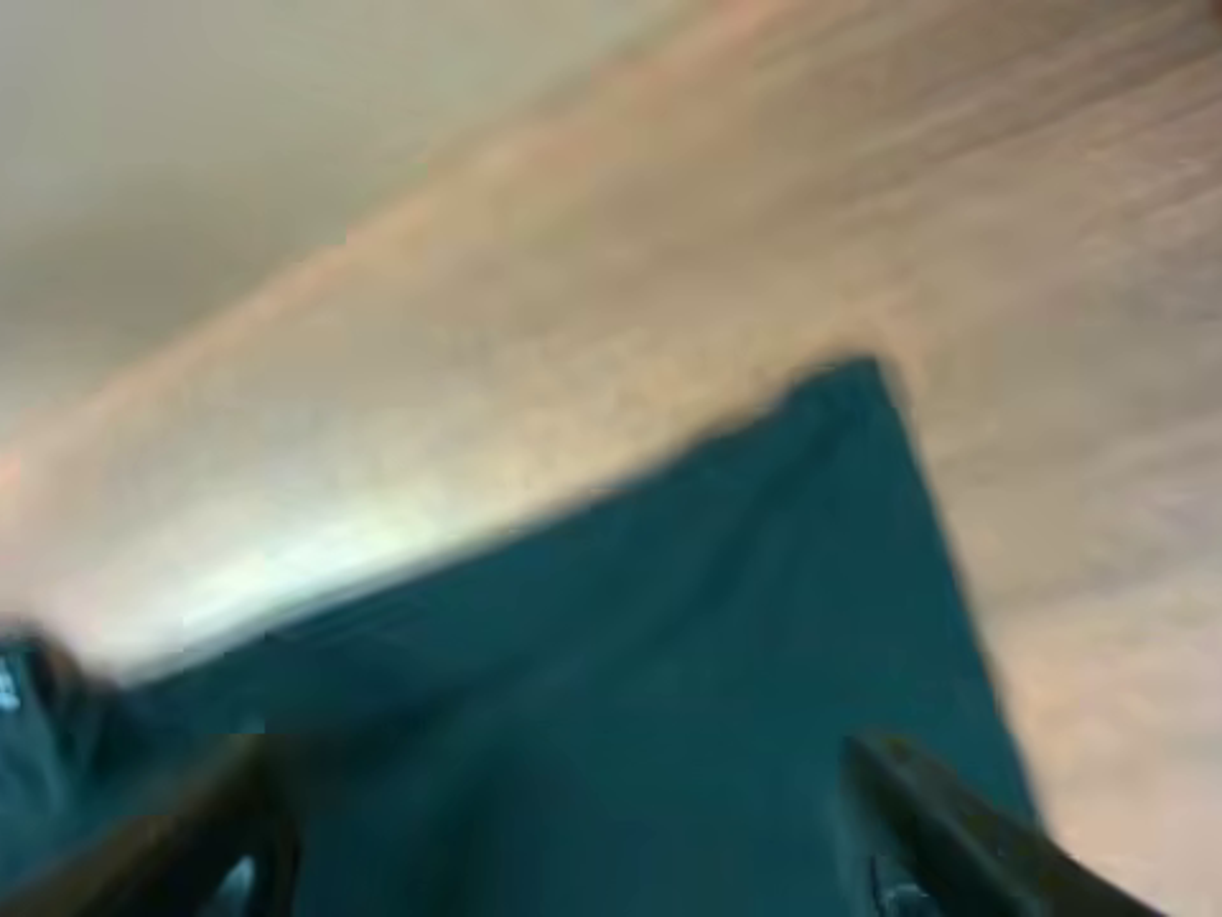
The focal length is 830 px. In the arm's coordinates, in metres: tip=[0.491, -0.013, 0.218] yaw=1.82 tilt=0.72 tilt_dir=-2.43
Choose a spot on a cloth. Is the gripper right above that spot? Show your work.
Cloth: pixel (581, 704)
Going straight down, the gripper lands at: (810, 673)
Gap right in the picture ≈ -0.090 m
Gap up in the picture ≈ -0.014 m
Picture right, in the arm's axes = (cos(yaw), sin(yaw)) = (cos(1.82), sin(1.82)) = (-0.247, 0.969)
Picture up, in the arm's axes = (-sin(yaw), cos(yaw)) = (-0.969, -0.247)
Move = gap right × picture right + gap up × picture up = -0.090 × (-0.247, 0.969) + (-0.014) × (-0.969, -0.247) = (0.036, -0.084) m
New position = tip + move = (0.491, -0.013) + (0.036, -0.084) = (0.527, -0.097) m
Distance to move = √(0.036² + (-0.084)²) = 0.091 m
Lined up (within 0.02 m)? 0.091 ≥ 0.02, so no
